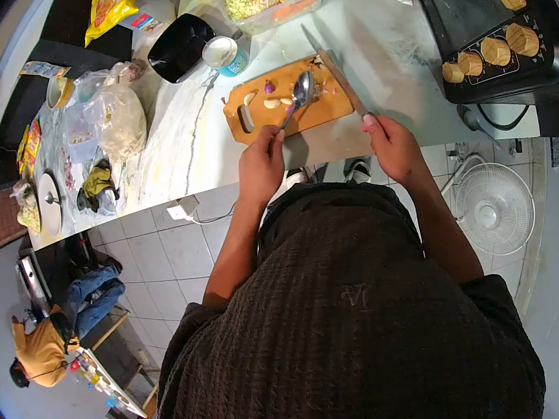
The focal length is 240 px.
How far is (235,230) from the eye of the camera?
368 millimetres

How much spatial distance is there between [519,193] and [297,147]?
42.02 inches

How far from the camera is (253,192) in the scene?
0.360 metres

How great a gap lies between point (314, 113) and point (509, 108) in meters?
0.484

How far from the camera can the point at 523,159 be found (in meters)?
0.951

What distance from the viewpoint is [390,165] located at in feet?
0.994

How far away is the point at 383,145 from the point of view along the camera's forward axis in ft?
1.007

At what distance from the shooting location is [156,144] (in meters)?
0.507

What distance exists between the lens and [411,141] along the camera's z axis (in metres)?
0.297

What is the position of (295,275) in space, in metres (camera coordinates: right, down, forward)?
(0.016, 0.067, 0.237)

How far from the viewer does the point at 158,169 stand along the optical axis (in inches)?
20.50

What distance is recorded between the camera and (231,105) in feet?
1.463

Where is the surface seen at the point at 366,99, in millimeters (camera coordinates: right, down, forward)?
(160, -213, 406)

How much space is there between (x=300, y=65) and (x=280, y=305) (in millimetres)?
413

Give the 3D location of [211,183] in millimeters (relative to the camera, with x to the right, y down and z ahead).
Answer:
(-149, -57, 508)

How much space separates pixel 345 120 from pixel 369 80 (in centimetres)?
9.9

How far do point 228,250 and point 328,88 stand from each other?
0.336 meters

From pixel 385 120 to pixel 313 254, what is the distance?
22.8cm
